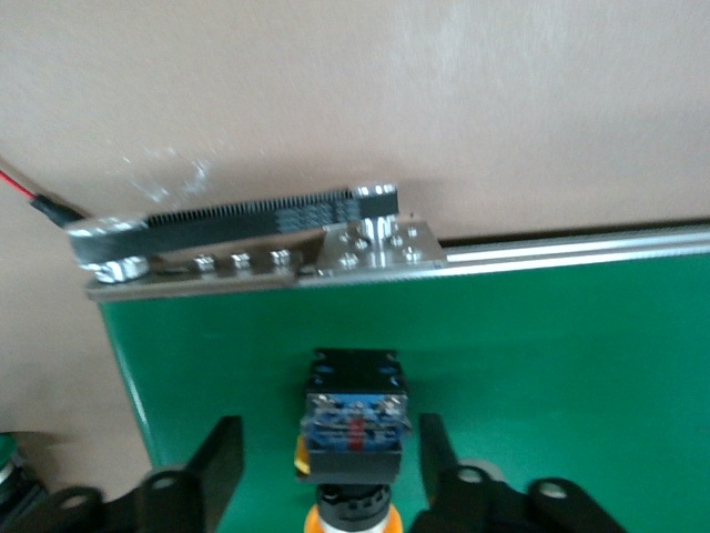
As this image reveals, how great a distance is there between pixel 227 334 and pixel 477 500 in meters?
0.10

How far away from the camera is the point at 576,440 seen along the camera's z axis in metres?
0.18

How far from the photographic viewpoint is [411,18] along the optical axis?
189 mm

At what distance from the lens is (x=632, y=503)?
0.19 meters

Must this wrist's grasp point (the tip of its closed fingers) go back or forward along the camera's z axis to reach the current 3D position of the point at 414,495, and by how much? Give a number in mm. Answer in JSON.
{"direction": "forward", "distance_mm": 27}

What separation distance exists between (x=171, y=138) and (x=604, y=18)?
20.6 cm

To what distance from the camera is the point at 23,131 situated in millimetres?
204

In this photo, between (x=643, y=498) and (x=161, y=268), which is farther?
(x=643, y=498)

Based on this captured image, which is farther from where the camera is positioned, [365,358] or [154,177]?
[154,177]

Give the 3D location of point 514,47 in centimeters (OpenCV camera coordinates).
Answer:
(7.1, -10.2, 19.3)

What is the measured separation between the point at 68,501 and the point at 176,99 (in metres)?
0.17

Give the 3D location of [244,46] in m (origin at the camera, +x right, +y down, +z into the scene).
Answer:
(-0.051, -0.101, 0.192)

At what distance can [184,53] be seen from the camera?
193mm

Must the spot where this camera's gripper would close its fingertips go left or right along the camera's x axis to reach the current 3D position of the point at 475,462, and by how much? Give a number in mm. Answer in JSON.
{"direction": "right", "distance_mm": 60}

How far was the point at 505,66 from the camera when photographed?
0.643ft

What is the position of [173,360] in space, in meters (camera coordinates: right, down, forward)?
(-0.073, 0.035, 0.170)

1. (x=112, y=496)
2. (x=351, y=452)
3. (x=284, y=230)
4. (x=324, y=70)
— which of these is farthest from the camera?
(x=112, y=496)

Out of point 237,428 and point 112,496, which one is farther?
point 112,496

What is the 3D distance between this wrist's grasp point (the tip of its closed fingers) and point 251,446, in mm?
43

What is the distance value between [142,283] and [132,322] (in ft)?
0.05

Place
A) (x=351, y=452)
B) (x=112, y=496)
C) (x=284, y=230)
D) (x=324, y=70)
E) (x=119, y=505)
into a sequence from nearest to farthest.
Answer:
(x=119, y=505)
(x=351, y=452)
(x=284, y=230)
(x=324, y=70)
(x=112, y=496)

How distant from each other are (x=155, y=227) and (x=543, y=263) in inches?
5.59

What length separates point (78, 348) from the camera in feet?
0.80

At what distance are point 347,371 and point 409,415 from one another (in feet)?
0.13

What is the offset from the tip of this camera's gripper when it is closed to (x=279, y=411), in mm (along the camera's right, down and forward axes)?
(-22, -4, 13)

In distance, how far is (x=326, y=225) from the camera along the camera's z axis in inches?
7.00

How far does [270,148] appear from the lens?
208 mm
